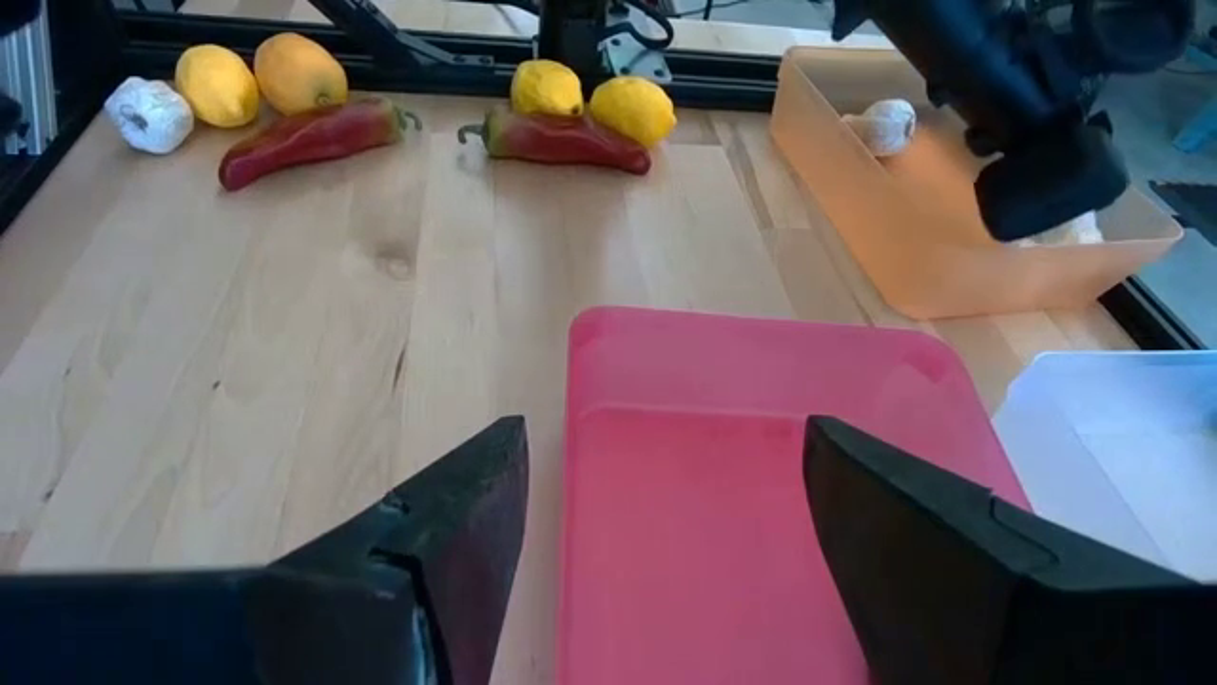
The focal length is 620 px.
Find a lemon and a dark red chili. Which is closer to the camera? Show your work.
Lemon: at (632, 107), depth ≈ 46.7 cm
Dark red chili: at (331, 132), depth ≈ 42.2 cm
Comparison: 42.2 < 46.7
Answer: dark red chili
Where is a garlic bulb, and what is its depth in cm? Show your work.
Location: (149, 113)
Opposite edges: (126, 137), (172, 91)
Size in the image = √((172 - 126)² + (137 - 91)²) = 65 px
Real size ≈ 4.2 cm
Distance = focal length · real size / size in the image = 620 · 4.2 / 65 = 40.1 cm
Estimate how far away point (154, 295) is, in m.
0.339
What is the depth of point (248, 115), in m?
0.439
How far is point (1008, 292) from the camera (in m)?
0.396
